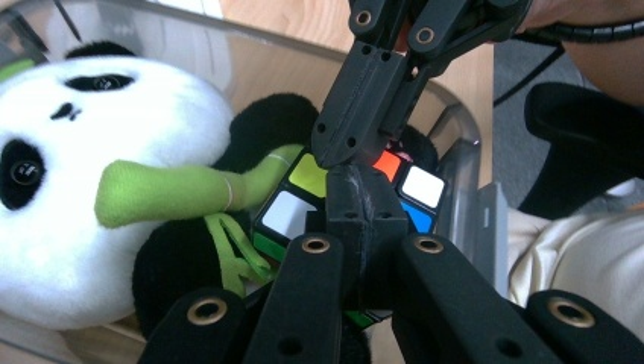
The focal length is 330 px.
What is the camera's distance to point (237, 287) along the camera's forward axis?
10.4cm

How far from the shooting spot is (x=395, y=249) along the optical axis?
0.242 feet

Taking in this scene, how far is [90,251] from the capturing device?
121 mm

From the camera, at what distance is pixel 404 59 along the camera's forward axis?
9.8cm

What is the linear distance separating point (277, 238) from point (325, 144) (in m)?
0.029

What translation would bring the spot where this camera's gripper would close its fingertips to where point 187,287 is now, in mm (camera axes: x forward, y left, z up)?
(8, 60, -33)

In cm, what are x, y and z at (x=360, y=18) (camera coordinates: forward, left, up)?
(10.7, -1.3, 5.3)

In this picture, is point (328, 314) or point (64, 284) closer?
point (328, 314)

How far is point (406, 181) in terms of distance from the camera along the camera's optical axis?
104 millimetres

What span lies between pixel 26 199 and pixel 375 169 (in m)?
0.128

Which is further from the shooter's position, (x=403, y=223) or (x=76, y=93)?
(x=76, y=93)

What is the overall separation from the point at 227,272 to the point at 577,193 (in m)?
0.403

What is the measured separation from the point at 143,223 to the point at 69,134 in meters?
0.045

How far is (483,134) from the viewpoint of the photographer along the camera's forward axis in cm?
31.7

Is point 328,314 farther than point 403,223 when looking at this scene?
No

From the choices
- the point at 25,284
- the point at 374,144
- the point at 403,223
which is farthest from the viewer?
the point at 25,284

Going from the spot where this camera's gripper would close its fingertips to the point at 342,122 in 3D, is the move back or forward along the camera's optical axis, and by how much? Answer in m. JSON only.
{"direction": "back", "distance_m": 0.020}

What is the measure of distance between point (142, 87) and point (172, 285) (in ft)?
0.297

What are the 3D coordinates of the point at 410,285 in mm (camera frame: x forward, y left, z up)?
(64, -18, -20)

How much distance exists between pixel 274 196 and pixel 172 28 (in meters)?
0.145

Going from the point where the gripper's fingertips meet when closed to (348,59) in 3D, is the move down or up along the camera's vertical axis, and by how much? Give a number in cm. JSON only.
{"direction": "up", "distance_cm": 4.6}

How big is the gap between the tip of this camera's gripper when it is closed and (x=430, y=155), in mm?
55

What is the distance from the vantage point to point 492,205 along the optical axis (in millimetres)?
153

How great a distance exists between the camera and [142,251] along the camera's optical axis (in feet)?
0.423

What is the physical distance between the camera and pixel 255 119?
0.165 metres

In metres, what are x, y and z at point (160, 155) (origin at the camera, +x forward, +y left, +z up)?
(0.131, 0.064, 0.010)

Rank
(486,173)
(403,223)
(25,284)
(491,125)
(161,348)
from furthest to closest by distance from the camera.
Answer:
(491,125) → (486,173) → (25,284) → (403,223) → (161,348)
